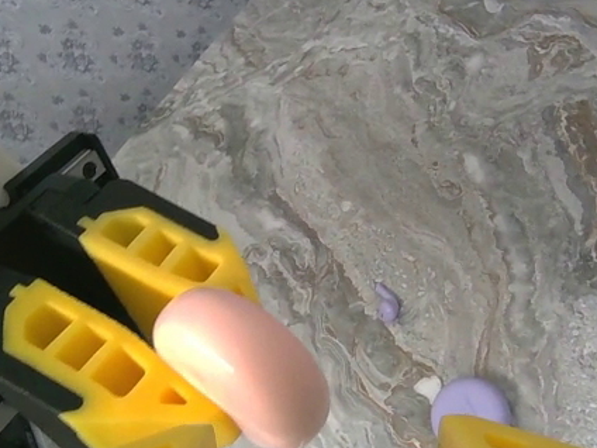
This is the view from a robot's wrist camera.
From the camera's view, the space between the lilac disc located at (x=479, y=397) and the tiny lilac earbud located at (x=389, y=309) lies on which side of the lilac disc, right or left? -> left
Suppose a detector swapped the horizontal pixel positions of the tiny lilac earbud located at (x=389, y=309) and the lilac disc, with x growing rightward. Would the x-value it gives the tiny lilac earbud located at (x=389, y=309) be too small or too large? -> too large
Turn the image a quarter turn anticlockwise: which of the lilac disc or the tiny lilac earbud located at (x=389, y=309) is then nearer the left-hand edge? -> the tiny lilac earbud
